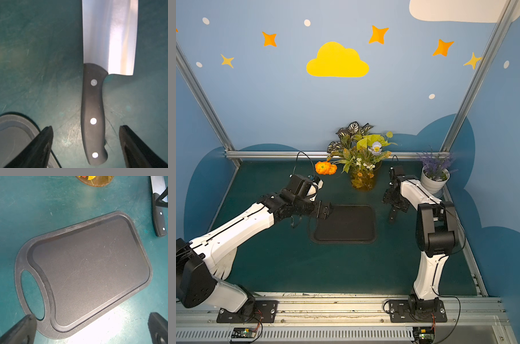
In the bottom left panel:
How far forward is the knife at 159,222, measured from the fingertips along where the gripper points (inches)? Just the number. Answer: 10.4
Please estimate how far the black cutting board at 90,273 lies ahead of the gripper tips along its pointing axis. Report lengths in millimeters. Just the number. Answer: 151
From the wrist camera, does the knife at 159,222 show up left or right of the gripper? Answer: right
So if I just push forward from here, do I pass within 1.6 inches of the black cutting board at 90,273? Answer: no
